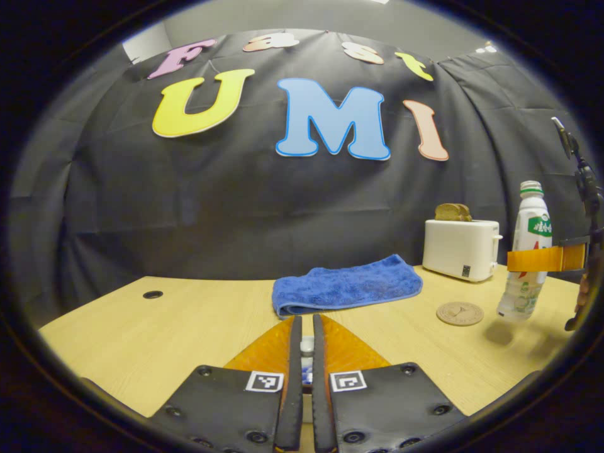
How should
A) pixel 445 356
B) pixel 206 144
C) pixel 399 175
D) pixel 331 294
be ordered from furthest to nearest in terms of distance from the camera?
pixel 399 175
pixel 206 144
pixel 331 294
pixel 445 356

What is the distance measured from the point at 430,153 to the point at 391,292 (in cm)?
57.3

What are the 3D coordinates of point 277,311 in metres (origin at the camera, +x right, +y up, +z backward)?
(-0.045, -0.173, -0.337)

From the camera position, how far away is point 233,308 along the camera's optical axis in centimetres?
37.1

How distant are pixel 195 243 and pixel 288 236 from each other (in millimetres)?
265

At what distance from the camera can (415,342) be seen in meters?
0.213

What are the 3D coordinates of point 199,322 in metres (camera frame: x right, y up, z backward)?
(-0.191, -0.198, -0.300)

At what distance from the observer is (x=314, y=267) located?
56.5 centimetres

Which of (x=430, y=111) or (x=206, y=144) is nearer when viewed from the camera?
(x=206, y=144)

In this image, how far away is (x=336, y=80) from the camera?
0.516m

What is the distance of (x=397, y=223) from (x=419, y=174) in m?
0.214

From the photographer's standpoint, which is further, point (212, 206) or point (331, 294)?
point (212, 206)

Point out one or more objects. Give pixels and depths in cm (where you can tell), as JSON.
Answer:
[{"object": "water bottle", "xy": [533, 231]}, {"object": "wooden table", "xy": [184, 327], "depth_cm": 27.3}, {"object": "white toaster", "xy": [460, 248], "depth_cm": 39.6}, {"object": "folded blue cloth", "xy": [346, 285], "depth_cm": 41.2}, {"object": "small white teapot lid", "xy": [307, 345]}, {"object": "round coaster", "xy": [460, 313], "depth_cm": 24.7}]

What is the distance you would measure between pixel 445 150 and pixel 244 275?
2.897ft

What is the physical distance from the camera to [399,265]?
0.478 metres

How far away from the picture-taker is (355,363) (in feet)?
0.222

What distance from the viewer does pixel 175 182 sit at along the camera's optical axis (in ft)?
1.574

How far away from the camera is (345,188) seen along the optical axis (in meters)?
0.553
